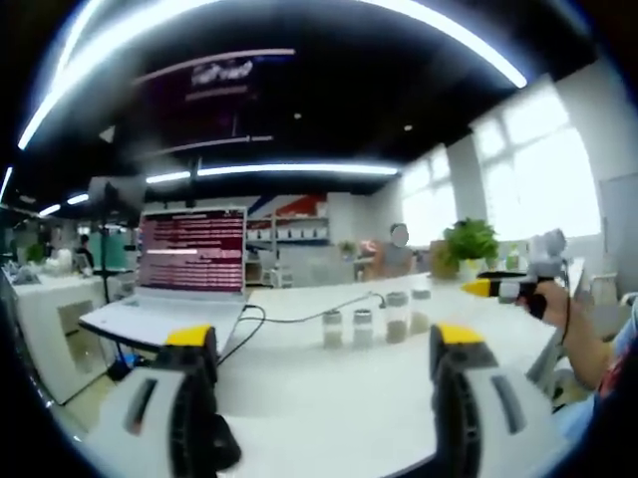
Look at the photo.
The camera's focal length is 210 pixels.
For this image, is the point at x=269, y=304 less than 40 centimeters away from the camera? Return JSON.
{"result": false}
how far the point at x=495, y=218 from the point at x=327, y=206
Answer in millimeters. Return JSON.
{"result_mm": 4286}
